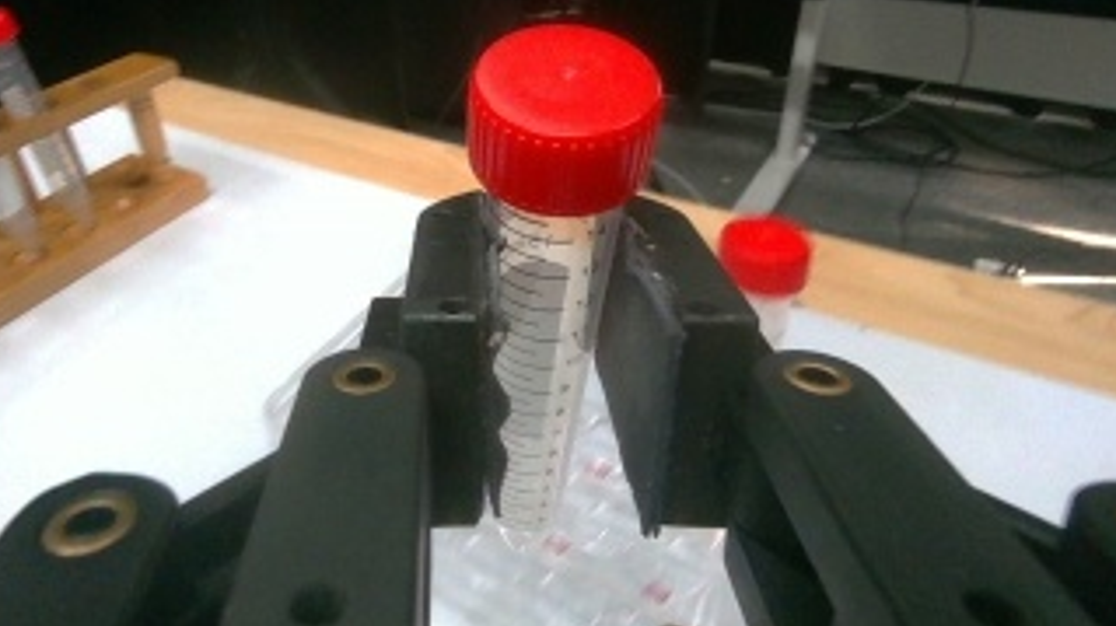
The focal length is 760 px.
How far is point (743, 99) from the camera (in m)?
1.991
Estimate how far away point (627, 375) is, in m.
0.086
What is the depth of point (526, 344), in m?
0.087
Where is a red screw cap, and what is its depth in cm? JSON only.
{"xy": [568, 89], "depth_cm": 6.7}
